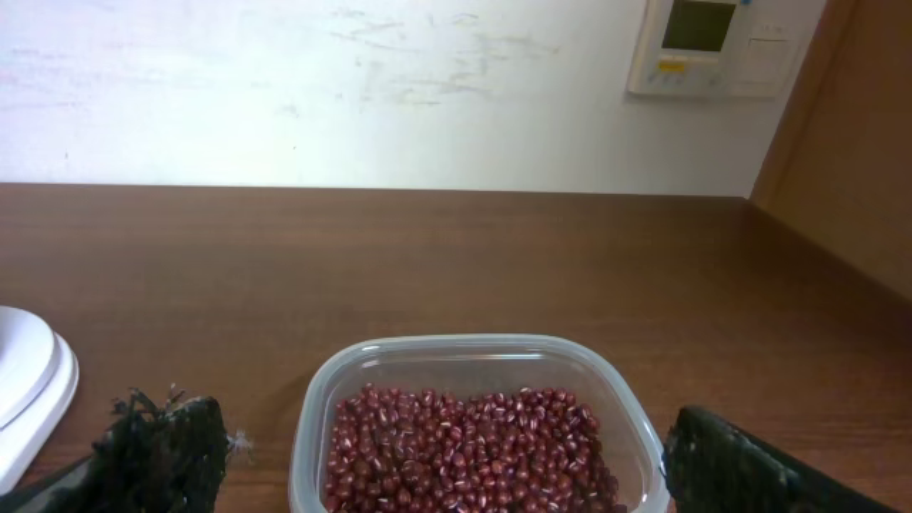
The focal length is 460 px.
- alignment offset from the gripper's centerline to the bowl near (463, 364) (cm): right 0.6, down 9.1
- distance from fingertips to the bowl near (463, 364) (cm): 16.6
